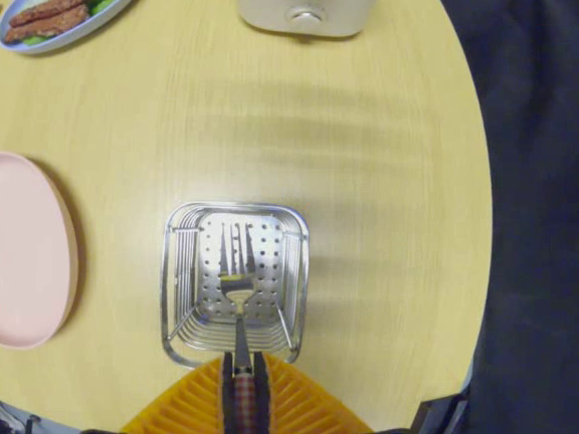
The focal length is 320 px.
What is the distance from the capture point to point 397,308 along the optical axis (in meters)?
0.271

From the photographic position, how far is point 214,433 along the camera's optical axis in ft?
0.237

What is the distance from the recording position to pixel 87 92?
256mm

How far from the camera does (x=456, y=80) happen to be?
289mm

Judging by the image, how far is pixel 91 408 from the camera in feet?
0.786

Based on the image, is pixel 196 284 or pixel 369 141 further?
pixel 369 141

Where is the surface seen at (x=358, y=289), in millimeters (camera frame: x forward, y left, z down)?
(269, -60, 71)

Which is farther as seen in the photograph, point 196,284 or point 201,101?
point 201,101

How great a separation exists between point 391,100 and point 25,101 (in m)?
0.389

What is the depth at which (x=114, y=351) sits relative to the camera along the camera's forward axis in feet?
0.815

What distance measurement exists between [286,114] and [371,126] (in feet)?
0.255

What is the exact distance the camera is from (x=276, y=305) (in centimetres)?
25.7

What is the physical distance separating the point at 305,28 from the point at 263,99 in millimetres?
91

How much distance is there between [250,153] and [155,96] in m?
0.112

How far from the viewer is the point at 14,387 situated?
0.742ft

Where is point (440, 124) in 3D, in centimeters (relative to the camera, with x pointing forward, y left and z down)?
(28.4, -15.2, -10.4)

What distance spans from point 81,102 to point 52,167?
3.15 inches

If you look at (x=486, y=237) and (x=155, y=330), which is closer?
(x=155, y=330)

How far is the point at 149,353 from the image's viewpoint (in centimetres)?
25.2

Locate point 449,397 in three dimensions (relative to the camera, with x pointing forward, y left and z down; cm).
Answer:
(26.4, -18.1, 22.0)

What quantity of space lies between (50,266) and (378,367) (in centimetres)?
32.6
